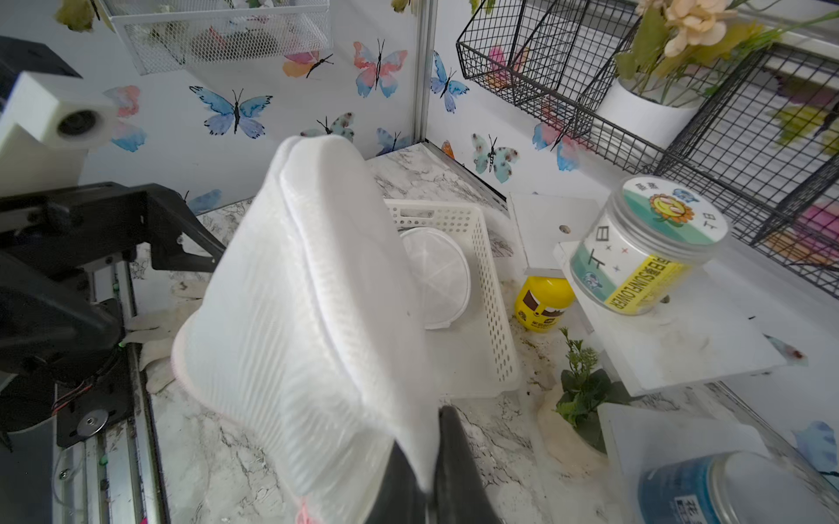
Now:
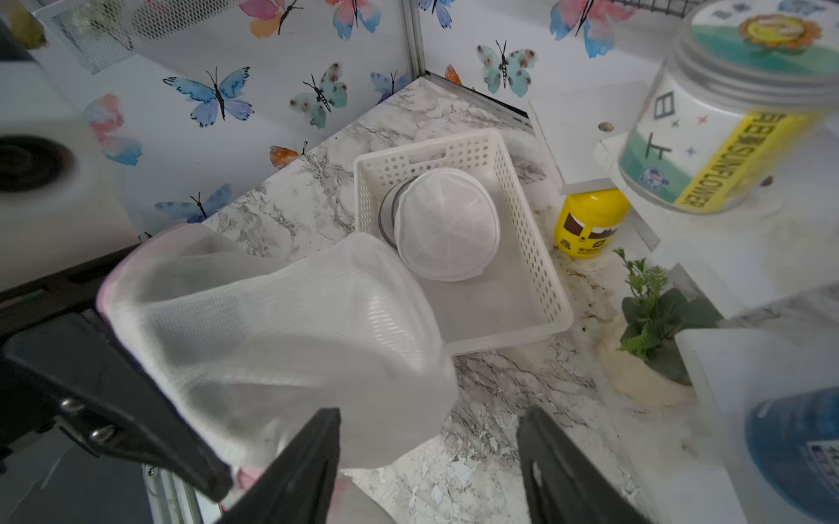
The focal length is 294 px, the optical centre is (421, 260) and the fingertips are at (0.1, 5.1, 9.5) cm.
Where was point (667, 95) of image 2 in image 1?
[604, 227]
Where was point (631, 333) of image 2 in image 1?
[565, 400]
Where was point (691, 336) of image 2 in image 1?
[608, 408]
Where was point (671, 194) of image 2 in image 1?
[603, 295]
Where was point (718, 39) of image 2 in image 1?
[636, 202]
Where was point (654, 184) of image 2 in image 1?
[592, 284]
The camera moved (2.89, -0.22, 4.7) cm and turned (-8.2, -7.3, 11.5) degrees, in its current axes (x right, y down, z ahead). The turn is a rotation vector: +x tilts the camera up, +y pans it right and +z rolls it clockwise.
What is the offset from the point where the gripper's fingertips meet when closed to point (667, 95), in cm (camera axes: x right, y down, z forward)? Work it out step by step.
Same point in image 1: (604, 227)
Lens distortion: small, but non-square pixels can throw off triangulation
Depth by eye: about 17.3 cm
Right of the camera: about 14.5 cm
Down from the camera: about -9.1 cm
From the fingertips = (right, down, depth) - fingertips = (14.5, -9.1, 17.3) - (0.1, 5.1, 9.5) = (14.4, -14.2, 7.8) cm
If I closed now, would that point be between the fingertips? no
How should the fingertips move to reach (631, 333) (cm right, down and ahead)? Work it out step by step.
Same point in image 1: (565, 400)
Lens distortion: small
Without the rotation = (565, 400) rotated by (8.2, 7.3, -11.5) degrees = (628, 325)
Parallax in y = 325 - 333 = -8 px, too small to triangulate
Depth by eye: about 27.3 cm
Right of the camera: about 19.5 cm
Down from the camera: about 6.4 cm
From the fingertips = (right, down, depth) - fingertips = (19.5, 6.4, 27.3) - (0.1, 5.1, 9.5) = (19.4, 1.3, 17.8) cm
If I closed now, would that point be between the fingertips? no
